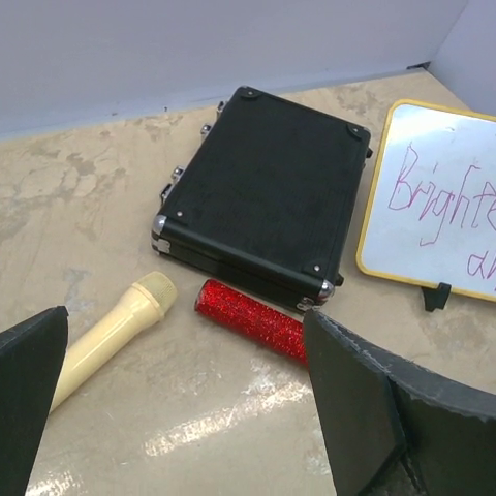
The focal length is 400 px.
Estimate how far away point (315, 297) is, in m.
0.417
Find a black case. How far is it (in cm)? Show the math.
Pixel: (256, 214)
Edges: (186, 168), (348, 225)
Apparent size = √((348 - 186)² + (225 - 168)²) = 172 px
Physical size ≈ 20.2 cm
Depth = focal length · physical size / apparent size = 400 · 20.2 / 172 = 47.0 cm
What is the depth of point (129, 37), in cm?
54.6
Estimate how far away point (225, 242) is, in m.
0.430
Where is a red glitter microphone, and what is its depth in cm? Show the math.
Pixel: (231, 309)
Edges: (248, 337), (264, 304)
Apparent size = √((264 - 248)² + (337 - 304)²) = 37 px
Physical size ≈ 3.7 cm
Depth = focal length · physical size / apparent size = 400 · 3.7 / 37 = 40.0 cm
